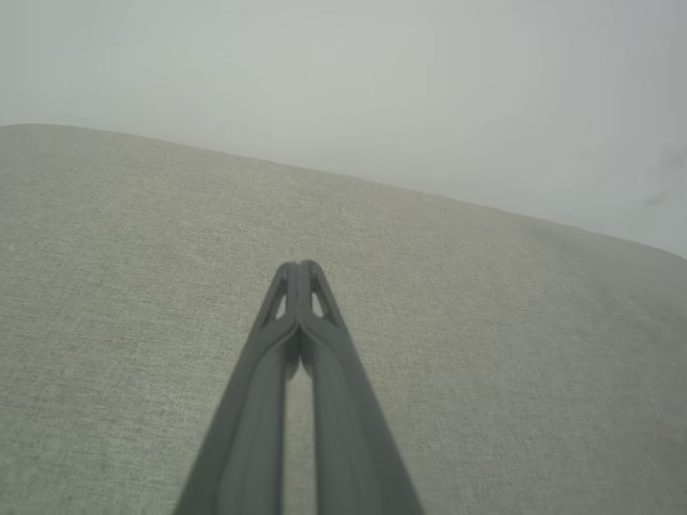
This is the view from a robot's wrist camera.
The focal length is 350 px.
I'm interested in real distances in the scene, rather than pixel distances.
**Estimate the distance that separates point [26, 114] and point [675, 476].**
0.969m

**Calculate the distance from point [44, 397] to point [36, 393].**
0.006m

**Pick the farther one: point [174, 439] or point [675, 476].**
point [675, 476]

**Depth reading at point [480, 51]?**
0.564m

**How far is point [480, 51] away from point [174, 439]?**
0.653m

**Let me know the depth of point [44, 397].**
0.171m

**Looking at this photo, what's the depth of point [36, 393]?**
0.171m

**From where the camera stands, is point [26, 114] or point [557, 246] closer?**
point [557, 246]

